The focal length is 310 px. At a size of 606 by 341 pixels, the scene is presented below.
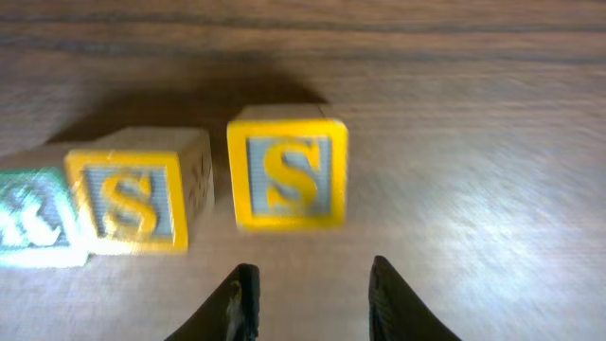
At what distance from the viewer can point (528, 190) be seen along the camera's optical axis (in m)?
0.118

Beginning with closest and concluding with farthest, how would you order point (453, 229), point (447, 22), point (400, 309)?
point (400, 309), point (447, 22), point (453, 229)

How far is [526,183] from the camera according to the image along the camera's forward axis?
0.383ft

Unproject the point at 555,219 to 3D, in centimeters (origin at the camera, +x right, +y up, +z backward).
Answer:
(10.1, -1.9, -12.2)

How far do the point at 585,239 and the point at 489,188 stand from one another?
50 millimetres

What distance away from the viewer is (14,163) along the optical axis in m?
0.086

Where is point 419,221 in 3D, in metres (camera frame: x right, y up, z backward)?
(0.046, -0.020, -0.122)

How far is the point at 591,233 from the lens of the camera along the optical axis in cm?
12.4

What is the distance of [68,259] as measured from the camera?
91mm

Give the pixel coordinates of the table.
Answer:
(492,142)

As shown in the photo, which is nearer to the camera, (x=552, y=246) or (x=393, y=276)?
(x=393, y=276)

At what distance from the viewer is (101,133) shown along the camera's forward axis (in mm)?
109

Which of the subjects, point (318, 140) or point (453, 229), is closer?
point (318, 140)

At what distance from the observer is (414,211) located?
121mm

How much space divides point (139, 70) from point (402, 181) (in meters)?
0.101

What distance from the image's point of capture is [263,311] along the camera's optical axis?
0.137m

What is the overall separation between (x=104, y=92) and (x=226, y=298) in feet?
0.268
